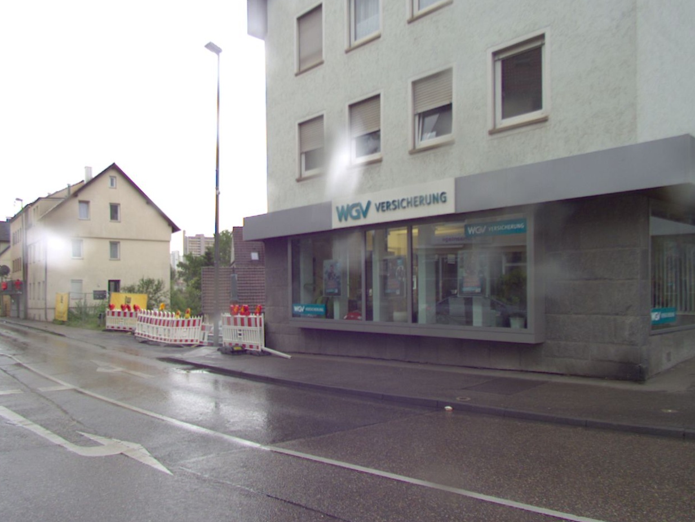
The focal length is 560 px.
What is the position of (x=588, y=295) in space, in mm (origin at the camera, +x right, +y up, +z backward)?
(3939, -572, -9911)

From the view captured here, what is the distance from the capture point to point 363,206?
41.2 ft

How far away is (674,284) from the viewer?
14137mm

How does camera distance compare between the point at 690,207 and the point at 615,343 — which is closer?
the point at 615,343

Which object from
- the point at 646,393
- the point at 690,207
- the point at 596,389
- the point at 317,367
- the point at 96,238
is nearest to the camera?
the point at 646,393

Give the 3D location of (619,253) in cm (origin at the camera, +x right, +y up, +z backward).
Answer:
(428, 9, -960)

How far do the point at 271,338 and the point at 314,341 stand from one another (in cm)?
178

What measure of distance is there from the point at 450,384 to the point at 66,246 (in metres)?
36.8

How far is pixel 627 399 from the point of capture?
9012 millimetres

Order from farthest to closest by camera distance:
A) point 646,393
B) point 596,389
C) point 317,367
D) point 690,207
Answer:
point 317,367, point 690,207, point 596,389, point 646,393

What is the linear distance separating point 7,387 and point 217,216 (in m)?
9.92

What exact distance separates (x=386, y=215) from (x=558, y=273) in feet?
11.6

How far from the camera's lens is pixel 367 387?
9974mm

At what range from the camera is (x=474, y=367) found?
37.0ft

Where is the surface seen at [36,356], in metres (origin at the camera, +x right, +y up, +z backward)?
(-24.23, -7.20, -40.92)

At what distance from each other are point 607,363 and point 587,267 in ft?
5.11

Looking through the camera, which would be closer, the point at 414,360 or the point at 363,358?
the point at 414,360

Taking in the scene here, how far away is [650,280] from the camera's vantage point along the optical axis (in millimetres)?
9435

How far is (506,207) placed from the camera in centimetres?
1058

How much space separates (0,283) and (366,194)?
6027 centimetres

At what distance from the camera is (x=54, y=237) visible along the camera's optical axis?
38.4 meters

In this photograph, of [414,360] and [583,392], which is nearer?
[583,392]

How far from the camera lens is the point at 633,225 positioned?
9.51m
